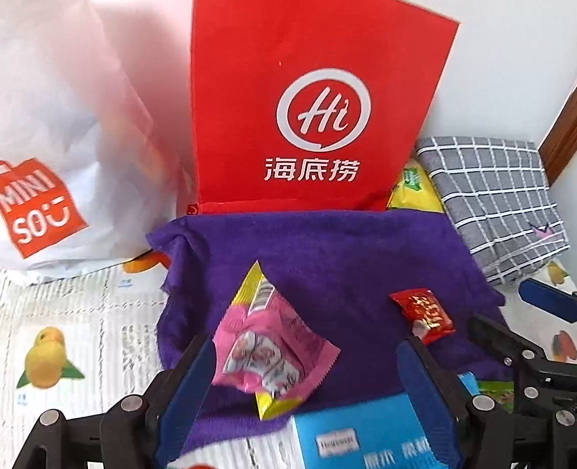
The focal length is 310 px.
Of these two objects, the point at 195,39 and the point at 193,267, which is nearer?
the point at 195,39

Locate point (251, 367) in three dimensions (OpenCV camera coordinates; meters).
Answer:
(-0.025, 0.087, 0.189)

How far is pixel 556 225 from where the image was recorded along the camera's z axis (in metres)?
0.428

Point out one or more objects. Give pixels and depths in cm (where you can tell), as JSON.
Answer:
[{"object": "pink snack packet", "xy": [270, 354], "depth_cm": 18.9}, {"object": "purple towel", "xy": [338, 257], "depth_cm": 34.0}, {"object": "blue packet", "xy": [373, 454], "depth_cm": 15.5}, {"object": "white MINISO bag", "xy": [26, 123]}, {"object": "red paper bag", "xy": [312, 96], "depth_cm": 24.0}]

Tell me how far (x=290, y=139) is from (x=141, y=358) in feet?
0.770

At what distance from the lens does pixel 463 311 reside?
0.995 feet

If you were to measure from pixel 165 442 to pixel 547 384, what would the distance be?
158 mm

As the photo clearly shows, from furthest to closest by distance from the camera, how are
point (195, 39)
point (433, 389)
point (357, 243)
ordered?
1. point (357, 243)
2. point (195, 39)
3. point (433, 389)

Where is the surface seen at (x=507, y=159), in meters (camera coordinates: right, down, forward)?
(0.380, -0.142, 0.433)

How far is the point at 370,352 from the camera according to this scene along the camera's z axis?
264mm

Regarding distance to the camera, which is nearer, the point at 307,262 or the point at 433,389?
the point at 433,389

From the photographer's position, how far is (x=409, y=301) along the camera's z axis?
0.295 meters

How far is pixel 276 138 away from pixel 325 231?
0.419 feet

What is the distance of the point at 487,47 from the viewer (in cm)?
31.8

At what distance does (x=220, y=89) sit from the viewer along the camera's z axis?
21.9 centimetres

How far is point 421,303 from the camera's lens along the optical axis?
0.945 feet

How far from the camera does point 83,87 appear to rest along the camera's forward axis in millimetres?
160

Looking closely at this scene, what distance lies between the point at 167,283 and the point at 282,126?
6.63 inches
